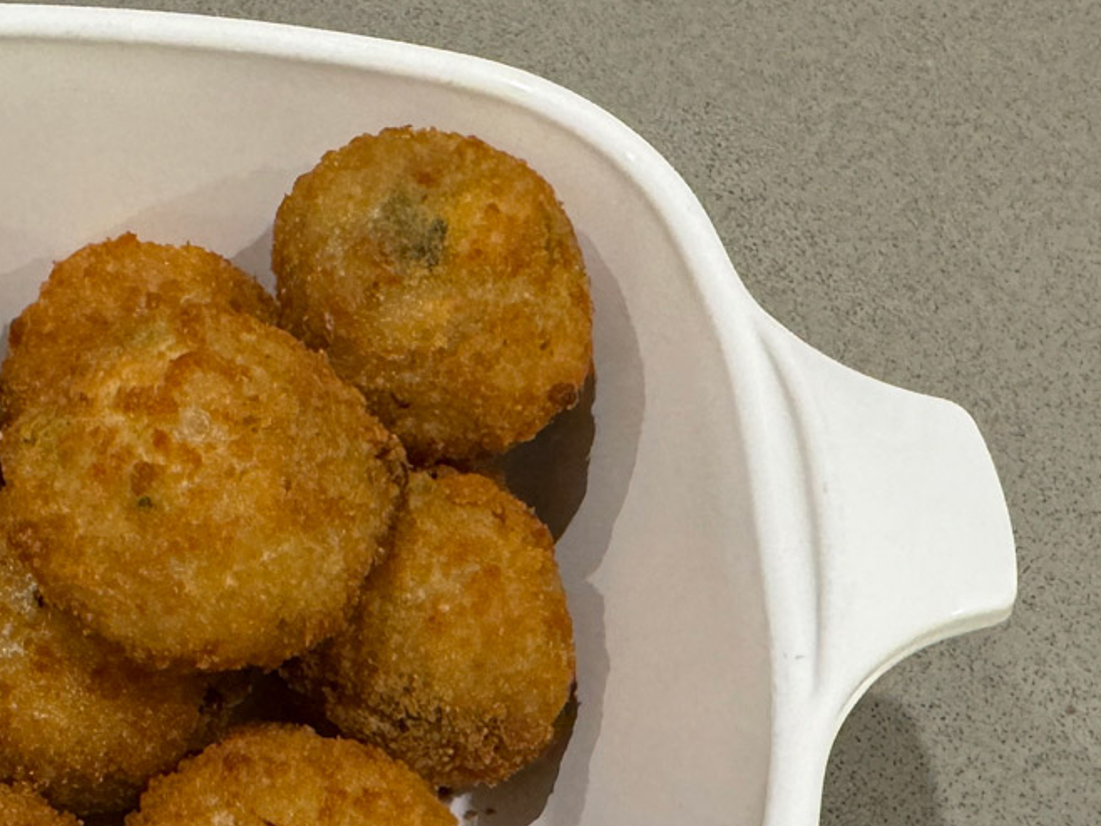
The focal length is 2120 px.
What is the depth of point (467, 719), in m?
0.26
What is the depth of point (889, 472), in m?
0.24
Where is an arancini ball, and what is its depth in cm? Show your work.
Pixel: (203, 497)
Edges: (15, 502), (402, 480)
Span in pixels = sqrt((402 - 15)^2 + (502 - 480)^2) = 388 px
True span: about 4.4 cm
Distance = focal length * true span / span in pixels = 2120 * 4.4 / 388 = 24.0 cm
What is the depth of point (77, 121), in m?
0.29
